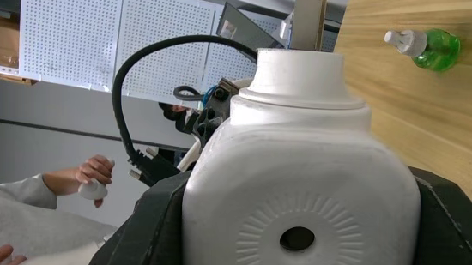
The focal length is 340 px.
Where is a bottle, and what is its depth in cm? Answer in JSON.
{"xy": [432, 49], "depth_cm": 36.4}
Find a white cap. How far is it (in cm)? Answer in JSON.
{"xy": [410, 42], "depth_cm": 36.4}
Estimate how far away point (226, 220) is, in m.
0.074
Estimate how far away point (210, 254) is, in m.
0.076
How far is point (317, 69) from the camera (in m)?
0.074
